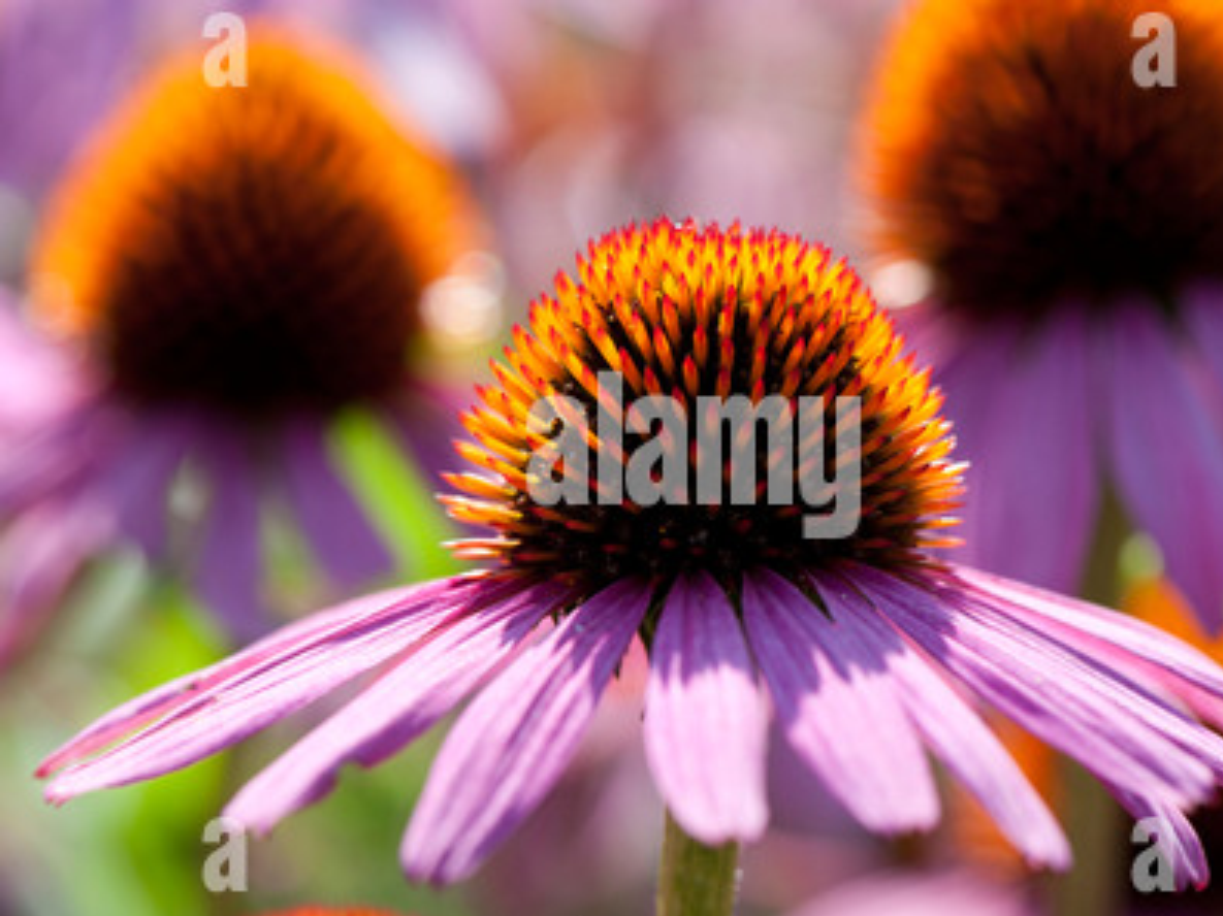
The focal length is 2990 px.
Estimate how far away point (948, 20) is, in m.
0.300
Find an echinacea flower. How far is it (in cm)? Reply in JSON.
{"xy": [710, 601], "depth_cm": 20.1}
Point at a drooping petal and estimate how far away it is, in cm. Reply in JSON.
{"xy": [1088, 704], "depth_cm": 19.0}
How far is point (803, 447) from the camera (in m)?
0.212
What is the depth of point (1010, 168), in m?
0.290
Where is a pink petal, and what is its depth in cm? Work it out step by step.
Location: (252, 688)
Edges: (47, 790), (481, 583)
Apparent size = sqrt((481 - 47)**2 + (790 - 583)**2) = 481 px
Physical size ~ 3.3 cm
Distance from the camera = focal length * physical size / apparent size = 2990 * 3.3 / 481 = 20.5 cm
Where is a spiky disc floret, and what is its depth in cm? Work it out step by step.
Location: (695, 357)
Edges: (465, 425), (936, 394)
Apparent size = sqrt((936 - 465)**2 + (425 - 394)**2) = 472 px
Physical size ~ 3.5 cm
Distance from the camera = focal length * physical size / apparent size = 2990 * 3.5 / 472 = 22.2 cm
